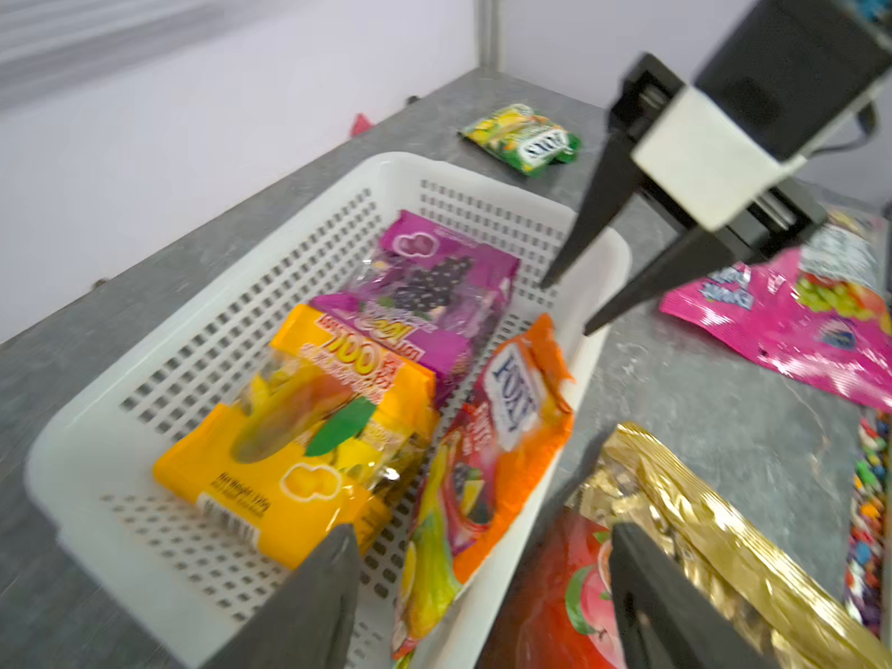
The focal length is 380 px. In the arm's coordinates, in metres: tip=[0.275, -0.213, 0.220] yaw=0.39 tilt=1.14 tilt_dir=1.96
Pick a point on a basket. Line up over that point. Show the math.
Basket: at (189, 579)
Going straight down, the gripper lands at: (479, 590)
Gap right in the picture ≈ -0.143 m
Gap up in the picture ≈ 0.006 m
Picture right, in the arm's axes = (cos(yaw), sin(yaw)) = (cos(0.39), sin(0.39)) = (0.925, 0.380)
Picture up, in the arm's axes = (-sin(yaw), cos(yaw)) = (-0.380, 0.925)
Move = gap right × picture right + gap up × picture up = -0.143 × (0.925, 0.380) + 0.006 × (-0.380, 0.925) = (-0.135, -0.049) m
Target = tip + move = (0.275, -0.213) + (-0.135, -0.049) = (0.140, -0.262) m
Distance to move = √((-0.135)² + (-0.049)²) = 0.144 m
Lined up before the move (within 0.02 m)? 0.144 ≥ 0.02, so no
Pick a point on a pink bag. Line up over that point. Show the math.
Pink bag: at (799, 312)
Going straight down, the gripper lands at: (479, 590)
Gap right in the picture ≈ 0.331 m
Gap up in the picture ≈ 0.232 m
Picture right, in the arm's axes = (cos(yaw), sin(yaw)) = (cos(0.39), sin(0.39)) = (0.925, 0.380)
Picture up, in the arm's axes = (-sin(yaw), cos(yaw)) = (-0.380, 0.925)
Move = gap right × picture right + gap up × picture up = 0.331 × (0.925, 0.380) + 0.232 × (-0.380, 0.925) = (0.218, 0.340) m
Target = tip + move = (0.275, -0.213) + (0.218, 0.340) = (0.493, 0.127) m
Distance to move = √(0.218² + 0.340²) = 0.404 m
Lined up before the move (within 0.02 m)? 0.404 ≥ 0.02, so no
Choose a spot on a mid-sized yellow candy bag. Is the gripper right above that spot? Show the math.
Mid-sized yellow candy bag: at (293, 461)
Going straight down, the gripper lands at: (479, 590)
Gap right in the picture ≈ -0.118 m
Gap up in the picture ≈ 0.068 m
Picture right, in the arm's axes = (cos(yaw), sin(yaw)) = (cos(0.39), sin(0.39)) = (0.925, 0.380)
Picture up, in the arm's axes = (-sin(yaw), cos(yaw)) = (-0.380, 0.925)
Move = gap right × picture right + gap up × picture up = -0.118 × (0.925, 0.380) + 0.068 × (-0.380, 0.925) = (-0.135, 0.018) m
Target = tip + move = (0.275, -0.213) + (-0.135, 0.018) = (0.140, -0.195) m
Distance to move = √((-0.135)² + 0.018²) = 0.136 m
Lined up (within 0.02 m)? 0.136 ≥ 0.02, so no
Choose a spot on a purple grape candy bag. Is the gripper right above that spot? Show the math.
Purple grape candy bag: at (427, 296)
Going straight down, the gripper lands at: (479, 590)
Gap right in the picture ≈ -0.044 m
Gap up in the picture ≈ 0.204 m
Picture right, in the arm's axes = (cos(yaw), sin(yaw)) = (cos(0.39), sin(0.39)) = (0.925, 0.380)
Picture up, in the arm's axes = (-sin(yaw), cos(yaw)) = (-0.380, 0.925)
Move = gap right × picture right + gap up × picture up = -0.044 × (0.925, 0.380) + 0.204 × (-0.380, 0.925) = (-0.118, 0.172) m
Target = tip + move = (0.275, -0.213) + (-0.118, 0.172) = (0.157, -0.041) m
Distance to move = √((-0.118)² + 0.172²) = 0.209 m
Lined up (within 0.02 m)? 0.209 ≥ 0.02, so no
